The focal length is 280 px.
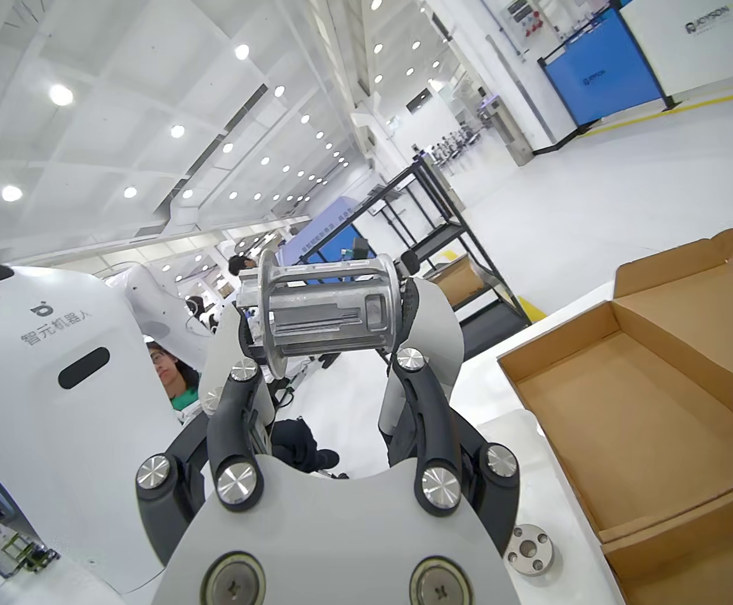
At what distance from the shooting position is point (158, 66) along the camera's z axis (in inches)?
96.29

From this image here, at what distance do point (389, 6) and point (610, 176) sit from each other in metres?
3.852

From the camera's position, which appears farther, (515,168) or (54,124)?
(515,168)

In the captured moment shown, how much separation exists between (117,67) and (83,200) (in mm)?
1693

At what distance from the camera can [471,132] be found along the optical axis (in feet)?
15.911

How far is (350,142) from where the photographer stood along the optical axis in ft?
18.243

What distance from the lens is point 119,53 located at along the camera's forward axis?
209.3 centimetres

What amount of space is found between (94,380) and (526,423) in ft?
1.911

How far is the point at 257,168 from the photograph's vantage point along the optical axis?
5.039 metres

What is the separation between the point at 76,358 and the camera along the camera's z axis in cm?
30.3

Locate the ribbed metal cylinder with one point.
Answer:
[319, 298]

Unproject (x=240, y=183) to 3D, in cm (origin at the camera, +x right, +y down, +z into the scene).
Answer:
(-244.1, -220.8, 506.4)

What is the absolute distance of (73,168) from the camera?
2.600 metres

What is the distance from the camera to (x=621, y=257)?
153.2cm

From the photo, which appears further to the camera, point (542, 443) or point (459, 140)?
point (459, 140)

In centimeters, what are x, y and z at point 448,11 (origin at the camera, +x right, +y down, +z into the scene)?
(107.4, -379.1, 340.3)

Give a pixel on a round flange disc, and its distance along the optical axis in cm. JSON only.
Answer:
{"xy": [530, 549], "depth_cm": 33.1}

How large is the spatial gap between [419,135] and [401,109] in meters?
0.673
